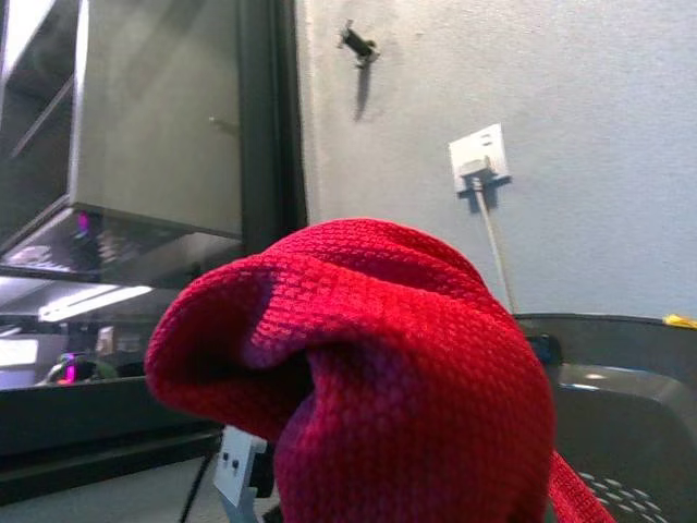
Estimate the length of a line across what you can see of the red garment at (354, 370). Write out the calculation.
Actual span ≈ 6.4 cm
Endpoints: (146, 370), (542, 370)
Span in pixels = 542 − 146 = 396 px
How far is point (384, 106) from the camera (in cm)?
79.2
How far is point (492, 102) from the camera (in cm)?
64.8
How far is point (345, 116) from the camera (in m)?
0.86
